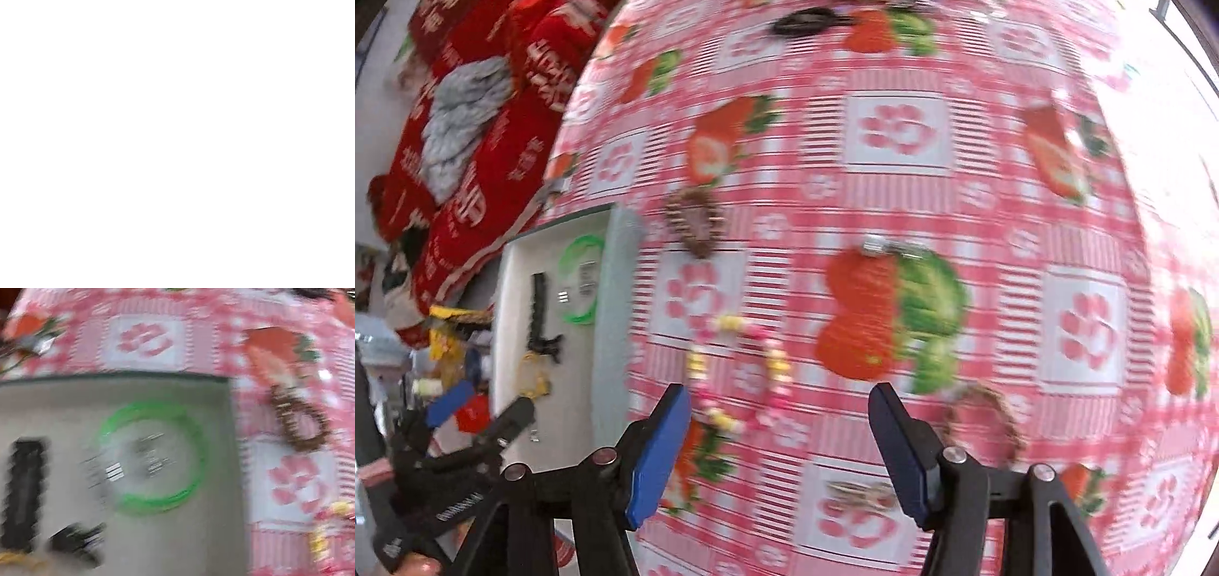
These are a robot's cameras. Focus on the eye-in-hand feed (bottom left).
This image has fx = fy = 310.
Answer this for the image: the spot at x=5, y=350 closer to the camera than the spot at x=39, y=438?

no

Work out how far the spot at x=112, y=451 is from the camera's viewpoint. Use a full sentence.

Judging by eye, the spot at x=112, y=451 is 21.1 cm from the camera.

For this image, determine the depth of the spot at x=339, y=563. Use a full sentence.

The range from the camera to the spot at x=339, y=563 is 19.2 cm.

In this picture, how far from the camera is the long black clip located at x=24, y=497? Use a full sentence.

The long black clip located at x=24, y=497 has a depth from the camera of 18.6 cm.

